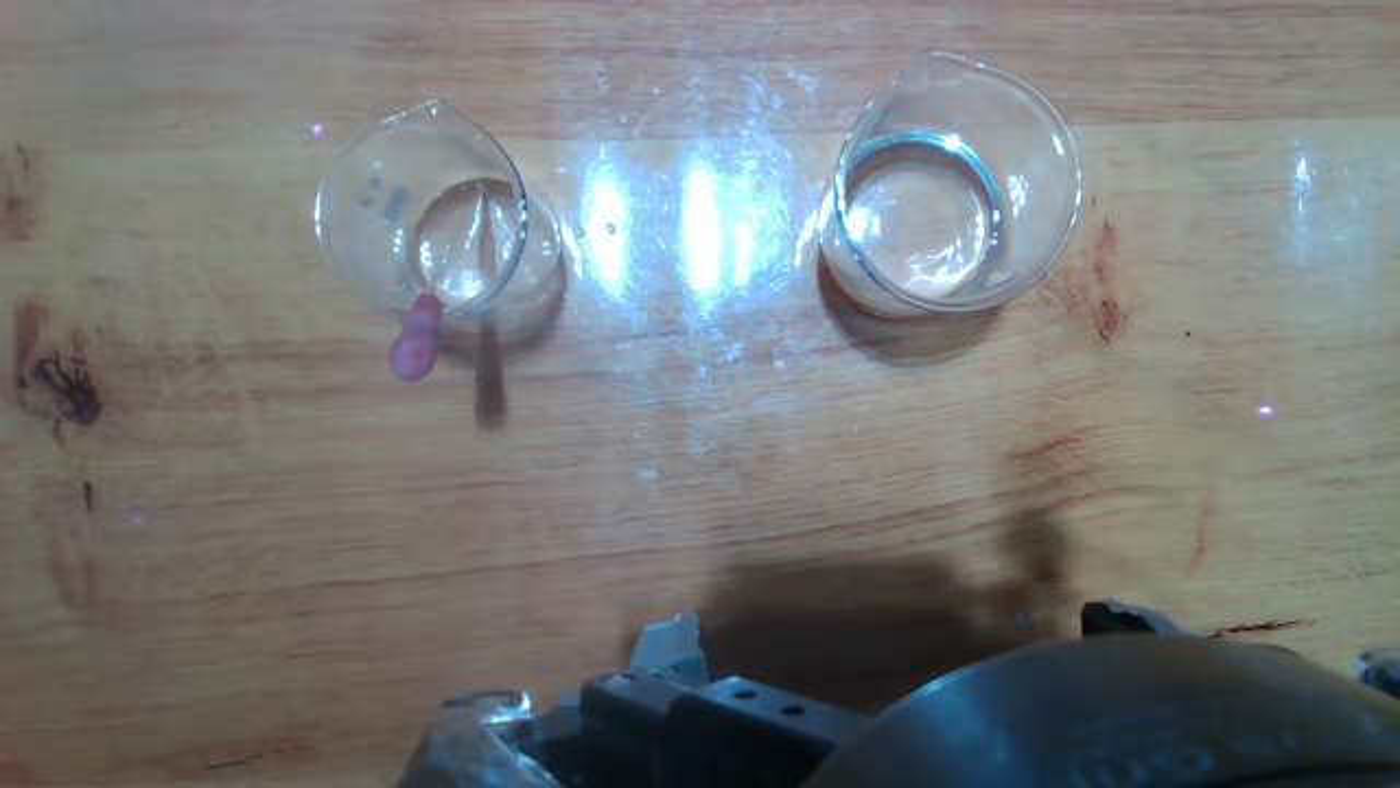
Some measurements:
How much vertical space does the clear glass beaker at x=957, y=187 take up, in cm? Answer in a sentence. The clear glass beaker at x=957, y=187 rises 10cm from the work surface.
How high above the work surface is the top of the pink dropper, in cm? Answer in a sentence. Measured up from the work surface, the highest point of the pink dropper is at 12cm.
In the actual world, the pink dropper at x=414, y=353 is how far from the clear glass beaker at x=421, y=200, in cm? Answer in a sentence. A straight line from the pink dropper at x=414, y=353 to the clear glass beaker at x=421, y=200 would be 14cm long.
